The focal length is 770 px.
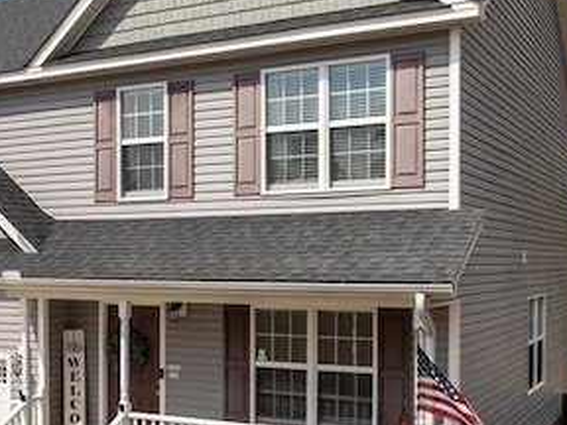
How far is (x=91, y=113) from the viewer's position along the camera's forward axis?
11090mm

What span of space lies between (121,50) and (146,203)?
7.06 ft

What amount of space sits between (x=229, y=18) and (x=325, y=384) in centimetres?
493

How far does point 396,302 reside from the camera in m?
8.00

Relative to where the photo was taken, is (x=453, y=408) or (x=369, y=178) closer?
(x=453, y=408)

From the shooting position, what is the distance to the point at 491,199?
411 inches

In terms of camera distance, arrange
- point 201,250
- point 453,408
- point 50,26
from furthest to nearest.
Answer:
point 50,26 → point 201,250 → point 453,408

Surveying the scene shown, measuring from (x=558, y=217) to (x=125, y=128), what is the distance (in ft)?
28.0

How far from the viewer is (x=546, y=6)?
13447 millimetres

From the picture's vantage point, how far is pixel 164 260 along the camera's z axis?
9.14 metres

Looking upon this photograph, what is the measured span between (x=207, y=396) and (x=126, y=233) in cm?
244

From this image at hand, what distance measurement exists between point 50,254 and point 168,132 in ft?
7.56

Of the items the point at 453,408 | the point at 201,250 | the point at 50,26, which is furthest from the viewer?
the point at 50,26

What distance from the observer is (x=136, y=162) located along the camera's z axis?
10.8 m

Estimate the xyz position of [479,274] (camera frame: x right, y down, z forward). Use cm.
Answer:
(234, 77, 976)

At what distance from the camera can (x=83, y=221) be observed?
11022mm

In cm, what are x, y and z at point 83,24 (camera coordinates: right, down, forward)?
(-288, -269, 1111)

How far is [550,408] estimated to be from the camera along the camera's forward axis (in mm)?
14226

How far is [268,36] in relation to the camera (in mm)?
9727

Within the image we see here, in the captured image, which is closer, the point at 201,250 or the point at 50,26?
the point at 201,250

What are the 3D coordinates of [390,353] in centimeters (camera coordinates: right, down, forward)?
(125, 167, 928)

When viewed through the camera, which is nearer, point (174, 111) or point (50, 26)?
point (174, 111)

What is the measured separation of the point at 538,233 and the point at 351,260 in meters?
6.22
